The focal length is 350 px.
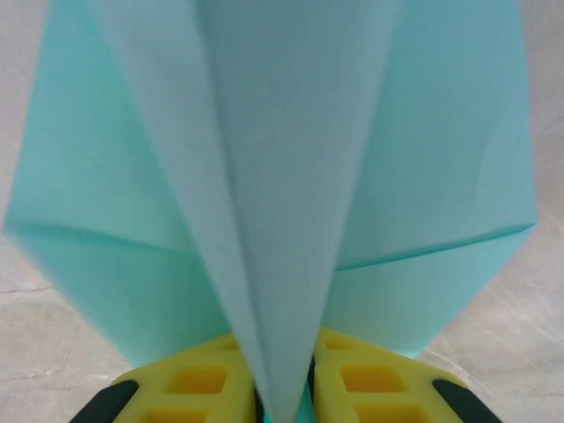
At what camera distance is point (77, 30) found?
0.226ft

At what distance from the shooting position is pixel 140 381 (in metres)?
0.06

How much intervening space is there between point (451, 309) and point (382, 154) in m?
0.05

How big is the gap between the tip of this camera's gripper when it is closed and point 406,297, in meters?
0.04

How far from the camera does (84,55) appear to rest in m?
0.07

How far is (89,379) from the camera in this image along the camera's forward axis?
10.6 centimetres

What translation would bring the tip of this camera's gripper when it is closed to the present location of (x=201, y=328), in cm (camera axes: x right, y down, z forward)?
(-2.2, -0.4, 0.1)

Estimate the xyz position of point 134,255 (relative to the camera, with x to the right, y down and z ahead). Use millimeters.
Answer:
(-36, 11, 86)

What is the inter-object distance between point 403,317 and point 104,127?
89mm

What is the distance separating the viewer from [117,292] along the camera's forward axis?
0.297 feet

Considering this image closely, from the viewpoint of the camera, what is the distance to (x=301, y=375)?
0.244 feet

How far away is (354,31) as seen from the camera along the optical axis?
68 millimetres

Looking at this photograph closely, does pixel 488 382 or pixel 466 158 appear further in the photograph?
pixel 488 382

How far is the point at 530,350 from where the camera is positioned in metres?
0.09

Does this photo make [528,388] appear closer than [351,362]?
No

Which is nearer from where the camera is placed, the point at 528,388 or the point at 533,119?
the point at 533,119

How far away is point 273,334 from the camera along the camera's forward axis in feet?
0.28

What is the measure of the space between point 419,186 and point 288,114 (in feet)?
0.11

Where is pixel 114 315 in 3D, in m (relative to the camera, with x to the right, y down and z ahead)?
(-0.045, 0.028, 0.094)

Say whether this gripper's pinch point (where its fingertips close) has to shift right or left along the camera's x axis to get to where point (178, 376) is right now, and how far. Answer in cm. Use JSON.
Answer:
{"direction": "left", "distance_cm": 2.1}

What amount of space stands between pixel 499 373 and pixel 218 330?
8.0 cm

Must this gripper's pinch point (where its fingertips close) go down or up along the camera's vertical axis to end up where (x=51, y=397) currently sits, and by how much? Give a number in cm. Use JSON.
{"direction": "down", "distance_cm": 2.4}

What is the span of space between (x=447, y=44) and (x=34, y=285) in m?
0.12

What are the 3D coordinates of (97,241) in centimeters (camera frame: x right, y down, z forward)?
(-4.5, 0.7, 8.5)
